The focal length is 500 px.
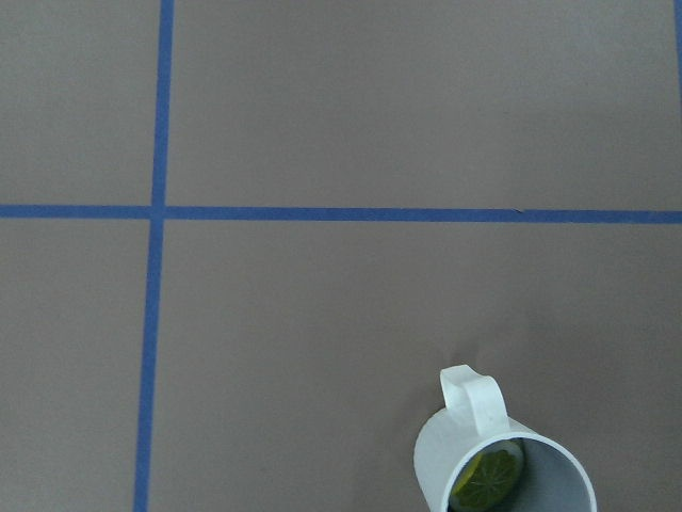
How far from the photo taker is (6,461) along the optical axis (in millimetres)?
341

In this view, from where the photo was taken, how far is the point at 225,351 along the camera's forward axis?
35.3cm

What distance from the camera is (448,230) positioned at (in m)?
0.366

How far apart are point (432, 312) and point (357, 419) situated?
0.093 meters

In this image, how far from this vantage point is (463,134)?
1.224 ft

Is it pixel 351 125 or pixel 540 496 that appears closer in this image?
pixel 540 496

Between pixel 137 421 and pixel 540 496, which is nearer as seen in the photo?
pixel 540 496

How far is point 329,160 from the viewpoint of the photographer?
0.368 meters

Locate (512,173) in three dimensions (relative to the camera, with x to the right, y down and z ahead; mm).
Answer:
(128, -64, 372)

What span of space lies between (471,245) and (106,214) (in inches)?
10.52

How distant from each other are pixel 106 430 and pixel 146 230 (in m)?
0.142

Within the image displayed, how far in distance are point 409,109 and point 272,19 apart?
4.91 inches

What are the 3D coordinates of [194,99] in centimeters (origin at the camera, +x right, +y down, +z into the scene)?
(-10.9, -11.8, 36.8)

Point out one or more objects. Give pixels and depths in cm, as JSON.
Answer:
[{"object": "lemon", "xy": [488, 480], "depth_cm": 32.5}]

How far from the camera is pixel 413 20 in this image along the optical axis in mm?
380

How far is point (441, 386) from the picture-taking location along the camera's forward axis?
35.6cm

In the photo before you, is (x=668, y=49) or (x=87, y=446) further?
(x=668, y=49)

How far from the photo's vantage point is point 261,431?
34.9 centimetres
